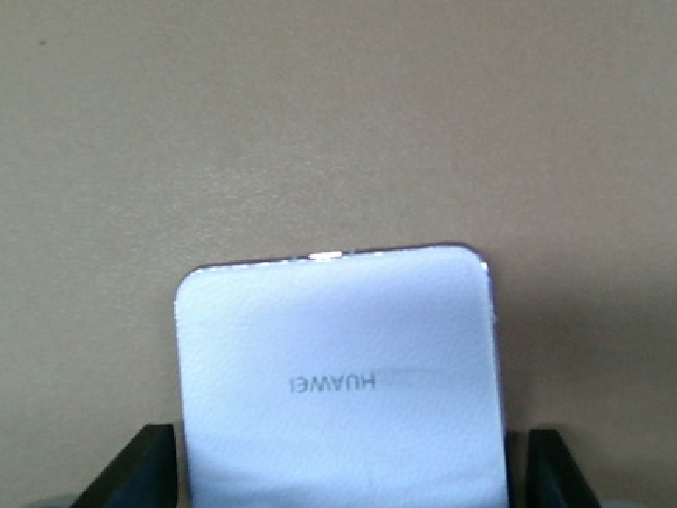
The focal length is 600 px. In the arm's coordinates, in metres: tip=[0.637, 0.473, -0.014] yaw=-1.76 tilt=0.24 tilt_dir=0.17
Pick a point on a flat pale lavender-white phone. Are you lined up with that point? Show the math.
Flat pale lavender-white phone: pixel (343, 426)
Going straight down, the gripper lands at: (358, 444)
Gap right in the image ≈ 0.000 m
Gap up in the image ≈ 0.011 m
Image right, in the arm's axes = (cos(yaw), sin(yaw)) = (cos(-1.76), sin(-1.76)) = (-0.188, -0.982)
Image up, in the arm's axes = (-sin(yaw), cos(yaw)) = (0.982, -0.188)
Move = gap right × image right + gap up × image up = 0.000 × (-0.188, -0.982) + 0.011 × (0.982, -0.188) = (0.011, -0.002) m
Target = tip + move = (0.637, 0.473) + (0.011, -0.002) = (0.648, 0.471) m
Distance to move = √(0.011² + (-0.002)²) = 0.011 m
Lined up (within 0.02 m)? 0.011 < 0.02, so yes
